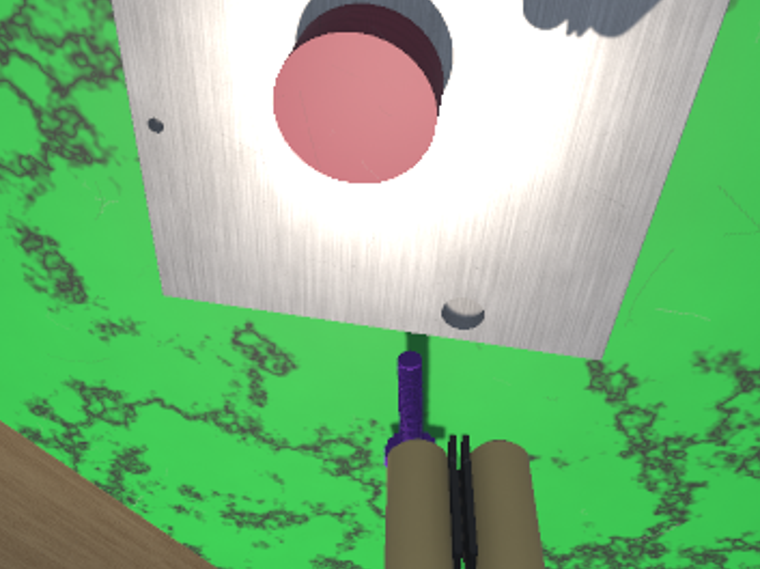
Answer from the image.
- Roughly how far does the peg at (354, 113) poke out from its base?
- Around 2.0 centimeters
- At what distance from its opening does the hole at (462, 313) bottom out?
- Around 0.6 centimeters
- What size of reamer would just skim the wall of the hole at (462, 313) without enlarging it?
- Around 1.6 centimeters
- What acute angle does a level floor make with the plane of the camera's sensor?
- Around 41 degrees
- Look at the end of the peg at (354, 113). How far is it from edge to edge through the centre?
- Around 4.6 centimeters
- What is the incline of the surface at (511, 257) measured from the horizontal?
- Around 0 degrees
